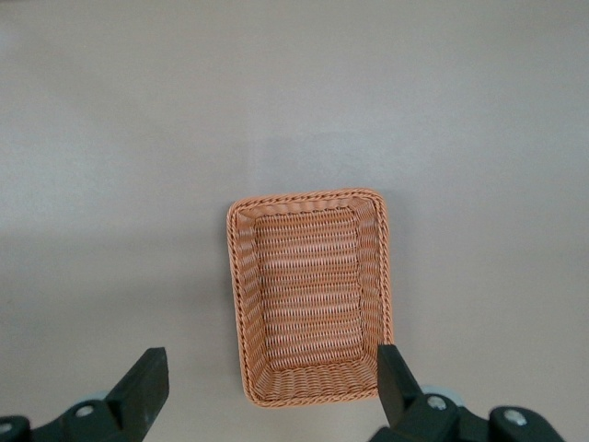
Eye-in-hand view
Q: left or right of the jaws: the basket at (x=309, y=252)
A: right
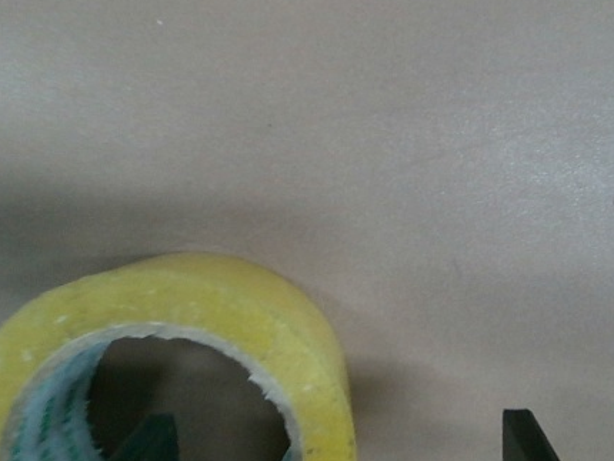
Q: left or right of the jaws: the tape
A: left
